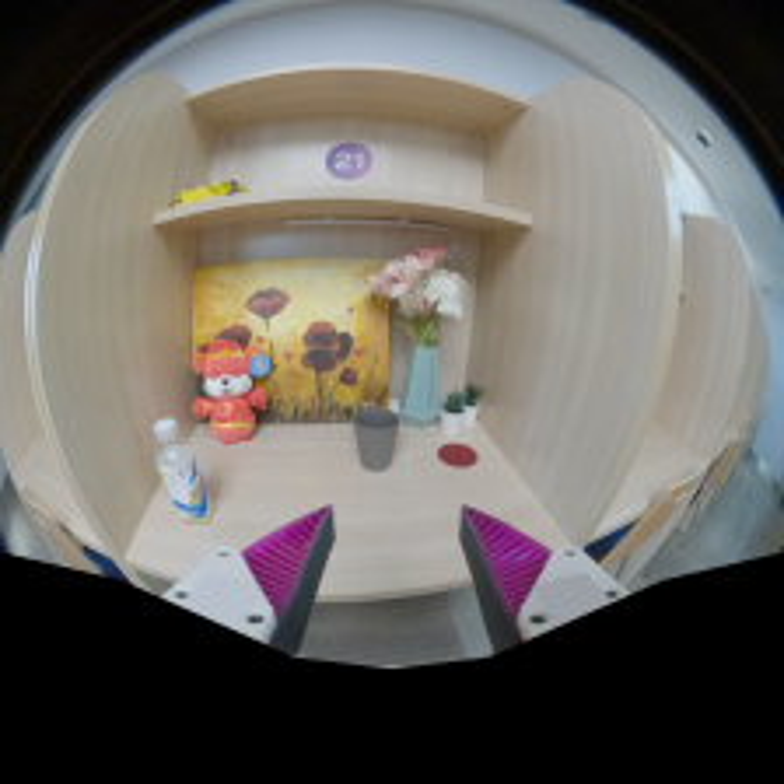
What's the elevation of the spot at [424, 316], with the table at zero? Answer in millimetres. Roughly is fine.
It's 274mm up.

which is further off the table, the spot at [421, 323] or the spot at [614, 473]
It's the spot at [421, 323].

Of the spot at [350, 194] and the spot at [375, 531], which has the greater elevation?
The spot at [350, 194] is higher.

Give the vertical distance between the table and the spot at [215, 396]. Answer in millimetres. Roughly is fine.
It's 121mm up.

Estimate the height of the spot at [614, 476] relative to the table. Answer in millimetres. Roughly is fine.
Its height is 152mm.

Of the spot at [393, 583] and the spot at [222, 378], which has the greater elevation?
The spot at [222, 378] is higher.

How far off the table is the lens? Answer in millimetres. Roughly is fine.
The camera is at 377mm.

